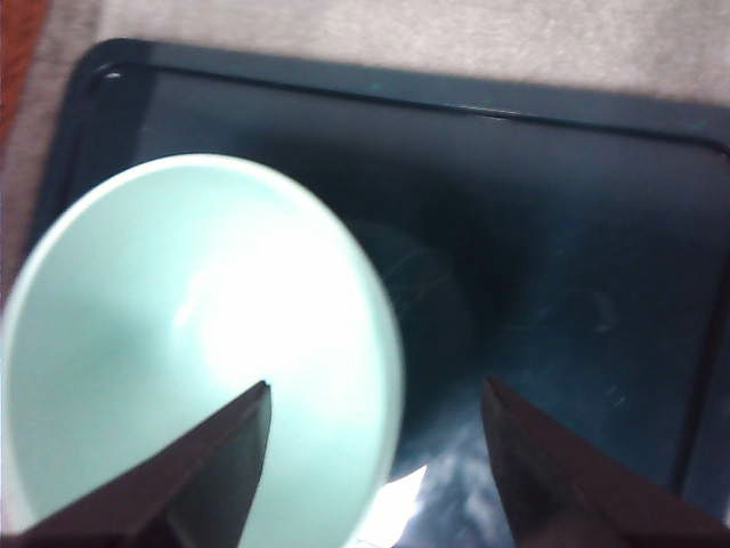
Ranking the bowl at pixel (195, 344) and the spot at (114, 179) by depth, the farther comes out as the bowl at pixel (195, 344).
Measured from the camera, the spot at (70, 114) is 22.3 cm away.
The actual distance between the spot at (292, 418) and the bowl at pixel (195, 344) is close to 4.6 cm.
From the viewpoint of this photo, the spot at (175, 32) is 21.3 cm away.
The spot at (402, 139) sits 17.7 cm from the camera.
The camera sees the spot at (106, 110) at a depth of 21.9 cm.
